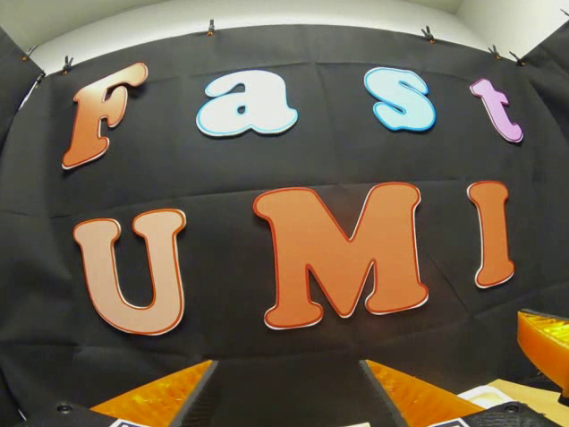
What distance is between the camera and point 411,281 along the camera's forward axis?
53.3 centimetres

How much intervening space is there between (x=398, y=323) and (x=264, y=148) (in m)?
0.513

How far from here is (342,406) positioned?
1.641ft

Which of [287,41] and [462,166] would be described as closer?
[462,166]

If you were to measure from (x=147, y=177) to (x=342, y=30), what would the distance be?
772 millimetres

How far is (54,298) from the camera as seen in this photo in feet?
1.741

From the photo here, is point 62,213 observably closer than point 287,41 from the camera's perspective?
Yes

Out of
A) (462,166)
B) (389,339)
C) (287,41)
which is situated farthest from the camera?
(287,41)

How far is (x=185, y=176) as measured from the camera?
583 millimetres

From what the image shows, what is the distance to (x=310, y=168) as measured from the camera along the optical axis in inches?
23.22

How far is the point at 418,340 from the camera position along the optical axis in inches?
20.62

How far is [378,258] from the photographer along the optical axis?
0.540 m

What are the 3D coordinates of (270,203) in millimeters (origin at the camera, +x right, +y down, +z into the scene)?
(-27, -22, 560)

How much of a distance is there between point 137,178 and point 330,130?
1.489 feet

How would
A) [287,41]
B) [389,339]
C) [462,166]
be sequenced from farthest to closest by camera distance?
1. [287,41]
2. [462,166]
3. [389,339]

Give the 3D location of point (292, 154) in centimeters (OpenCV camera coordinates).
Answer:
(1.6, -14.3, 59.8)

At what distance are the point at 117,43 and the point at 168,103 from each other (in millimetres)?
596

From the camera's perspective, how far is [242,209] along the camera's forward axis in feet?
1.856

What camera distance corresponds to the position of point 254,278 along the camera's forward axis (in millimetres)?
539

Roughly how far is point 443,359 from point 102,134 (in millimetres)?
1063

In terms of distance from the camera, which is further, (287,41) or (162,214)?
(287,41)

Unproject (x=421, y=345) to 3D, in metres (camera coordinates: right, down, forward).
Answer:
(0.309, 0.332, 0.523)

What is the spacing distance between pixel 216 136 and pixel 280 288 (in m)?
0.395
